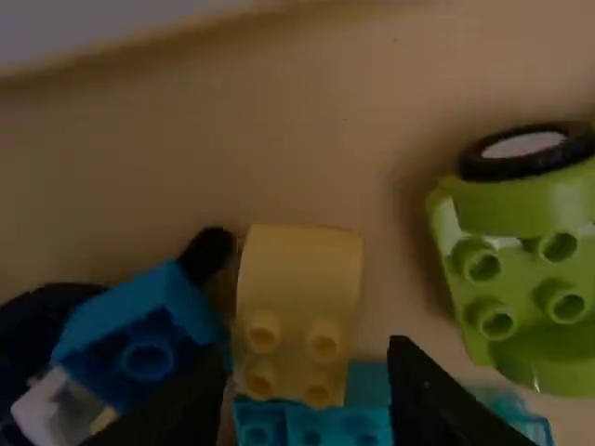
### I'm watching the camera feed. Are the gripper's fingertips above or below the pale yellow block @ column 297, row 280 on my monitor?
below

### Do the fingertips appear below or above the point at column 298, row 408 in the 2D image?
above

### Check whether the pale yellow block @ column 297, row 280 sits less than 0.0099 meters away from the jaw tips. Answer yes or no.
no

